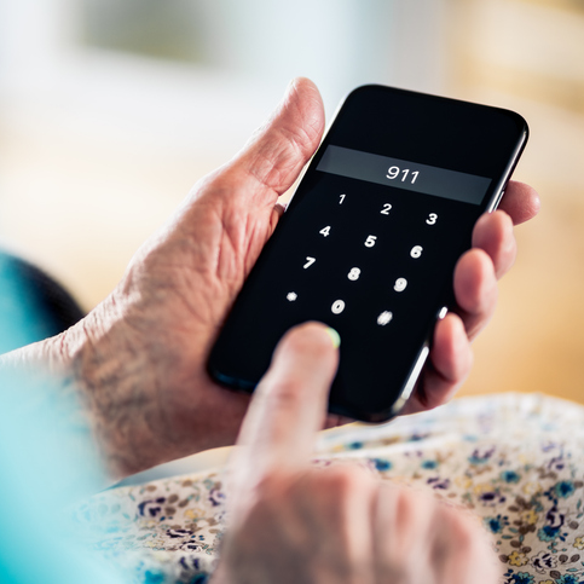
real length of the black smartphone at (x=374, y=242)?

About 143 mm

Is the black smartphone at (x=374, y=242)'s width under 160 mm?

Yes

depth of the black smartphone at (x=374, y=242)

About 466 mm

